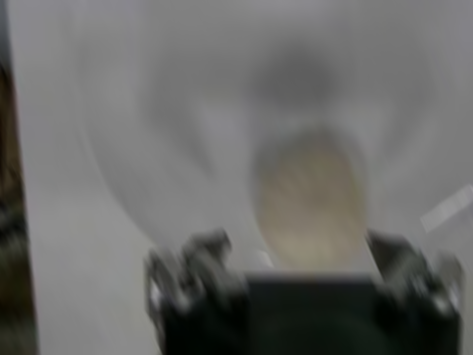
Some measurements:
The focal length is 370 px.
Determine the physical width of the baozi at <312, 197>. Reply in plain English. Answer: A gripper closing on the baozi at <312, 197> needs an opening of about 9 cm.
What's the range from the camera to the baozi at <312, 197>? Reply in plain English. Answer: The distance between the lens and the baozi at <312, 197> is 28 cm.
